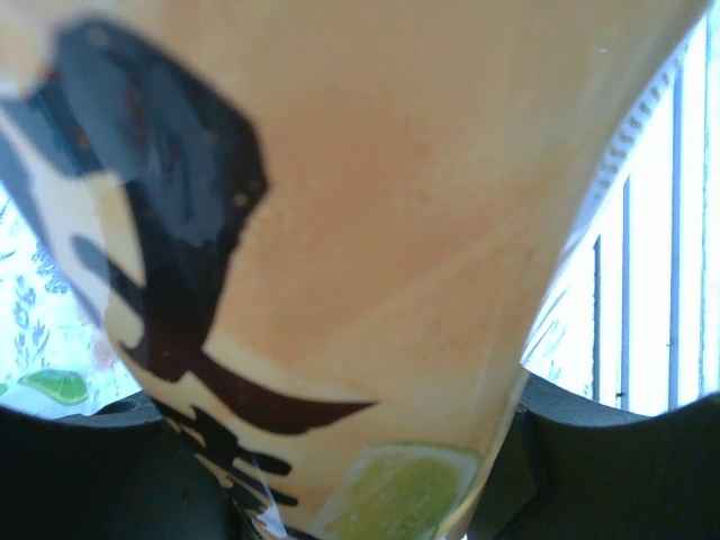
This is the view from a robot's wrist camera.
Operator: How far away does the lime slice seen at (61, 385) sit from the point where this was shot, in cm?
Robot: 31.8 cm
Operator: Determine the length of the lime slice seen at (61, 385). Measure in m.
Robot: 0.040 m
